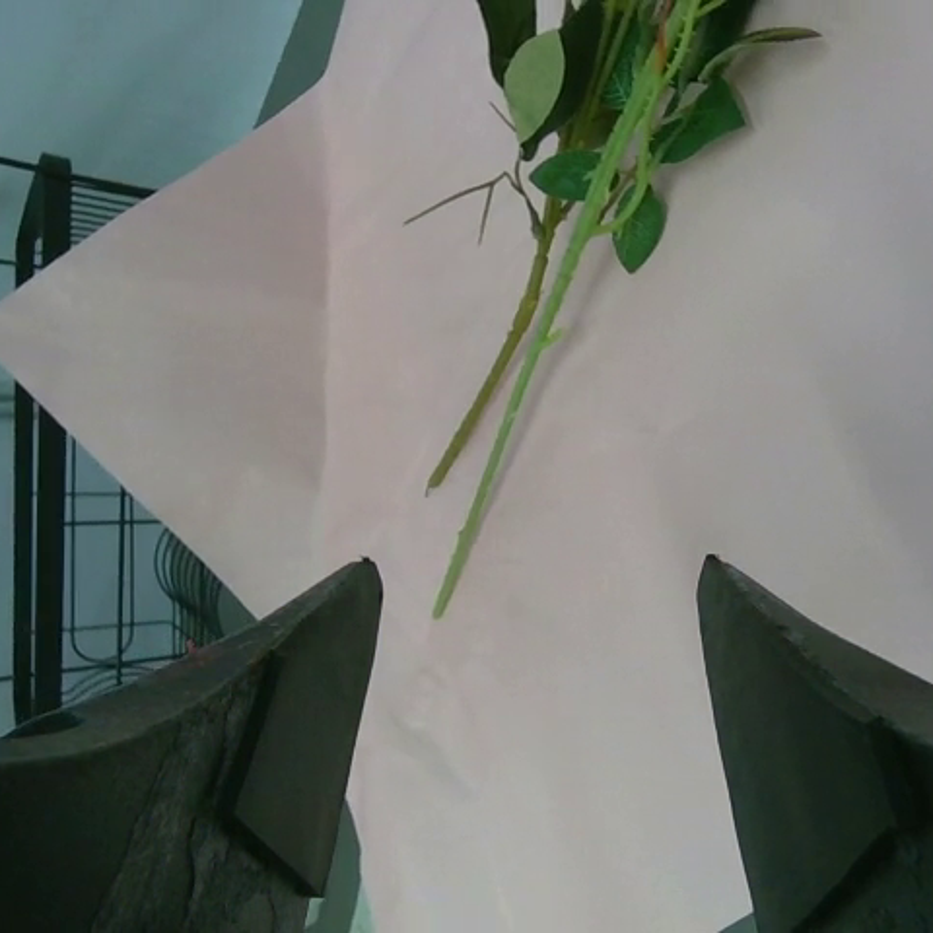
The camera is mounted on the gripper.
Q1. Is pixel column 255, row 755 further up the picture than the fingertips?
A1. no

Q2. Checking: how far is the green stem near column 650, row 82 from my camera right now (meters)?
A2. 0.245 m

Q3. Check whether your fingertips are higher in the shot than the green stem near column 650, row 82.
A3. no

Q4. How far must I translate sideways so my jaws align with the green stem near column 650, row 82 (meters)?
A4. right by 0.034 m

